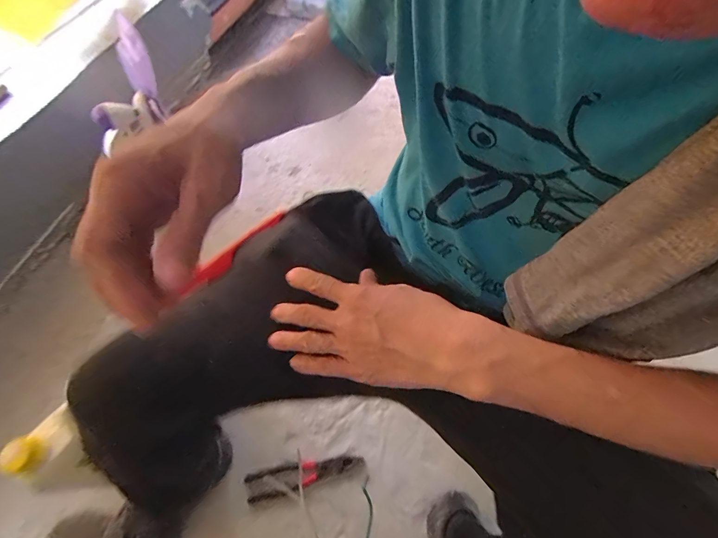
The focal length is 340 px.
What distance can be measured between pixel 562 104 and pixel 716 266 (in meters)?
0.115

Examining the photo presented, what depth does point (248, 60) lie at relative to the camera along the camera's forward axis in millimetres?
1483

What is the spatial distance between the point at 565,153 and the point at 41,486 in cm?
73.1

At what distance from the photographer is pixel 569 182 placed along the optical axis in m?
0.236

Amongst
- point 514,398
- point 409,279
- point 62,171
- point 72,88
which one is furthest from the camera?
point 62,171

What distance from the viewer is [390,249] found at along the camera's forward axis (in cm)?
44.9

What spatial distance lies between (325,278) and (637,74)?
23.1cm

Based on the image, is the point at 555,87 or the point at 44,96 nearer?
the point at 555,87

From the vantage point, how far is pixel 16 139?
29.71 inches

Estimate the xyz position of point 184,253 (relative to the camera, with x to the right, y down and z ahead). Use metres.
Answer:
(-0.102, -0.009, 0.199)

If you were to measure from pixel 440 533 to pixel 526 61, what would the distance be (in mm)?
692

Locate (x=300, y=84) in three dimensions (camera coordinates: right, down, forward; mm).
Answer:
(-55, -172, 317)

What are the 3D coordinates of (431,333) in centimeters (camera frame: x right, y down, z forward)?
(5.1, 4.5, 24.0)

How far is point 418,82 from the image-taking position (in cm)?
26.4

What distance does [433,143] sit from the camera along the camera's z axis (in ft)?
0.968

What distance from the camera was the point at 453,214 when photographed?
0.329 metres

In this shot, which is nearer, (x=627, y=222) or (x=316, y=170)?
(x=627, y=222)

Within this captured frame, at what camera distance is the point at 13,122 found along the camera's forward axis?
83.4cm

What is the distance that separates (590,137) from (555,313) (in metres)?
0.115

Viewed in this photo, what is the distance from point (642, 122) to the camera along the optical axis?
0.175 metres

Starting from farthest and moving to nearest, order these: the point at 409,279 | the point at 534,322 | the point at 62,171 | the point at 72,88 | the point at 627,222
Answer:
the point at 62,171 > the point at 72,88 > the point at 409,279 > the point at 534,322 > the point at 627,222

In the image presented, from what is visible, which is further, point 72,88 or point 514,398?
point 72,88

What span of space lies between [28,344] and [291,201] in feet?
2.526
